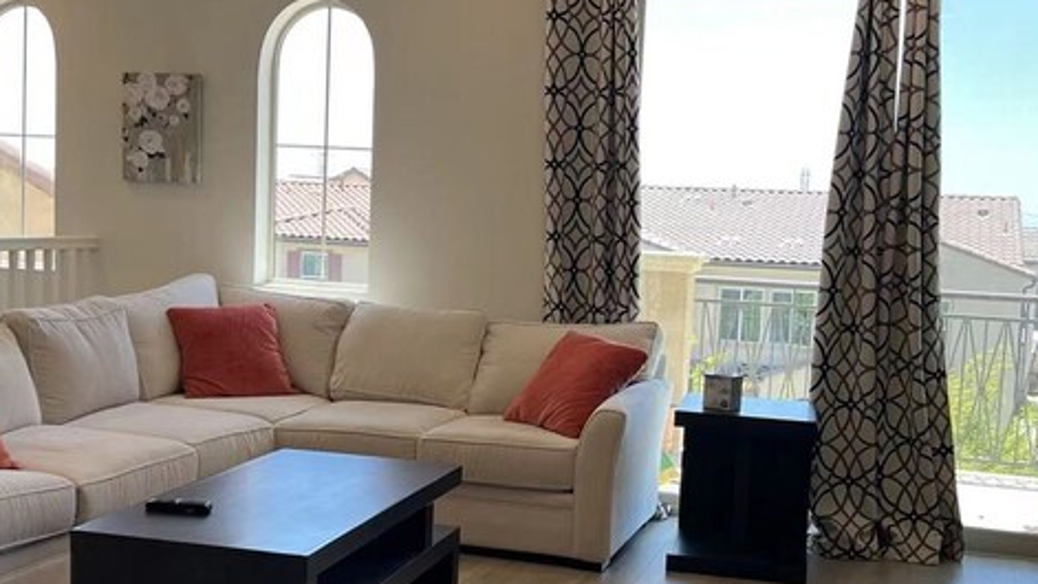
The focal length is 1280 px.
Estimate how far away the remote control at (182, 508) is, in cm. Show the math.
Opposite edges: (144, 504), (211, 510)
Real size across the view ≈ 17.5 cm
Apparent size = √((211 − 144)² + (510 − 504)²) = 67 px
Distance from the camera = focal length × real size / apparent size = 1280 × 17.5 / 67 = 334.3 cm
